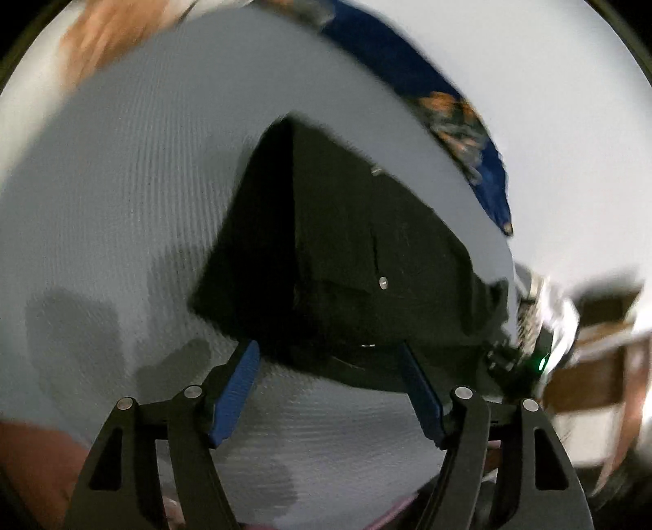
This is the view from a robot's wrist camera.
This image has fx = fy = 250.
Please report the distance between the lens and pixel x=279, y=116.
[A] 402mm [B] 217mm
=> [B] 217mm
Give me the depth of pixel x=310, y=422.
[A] 385mm [B] 754mm [C] 196mm
=> [C] 196mm
At what distance from the camera does pixel x=280, y=481 appear?
[A] 385mm [B] 254mm [C] 167mm
=> [C] 167mm
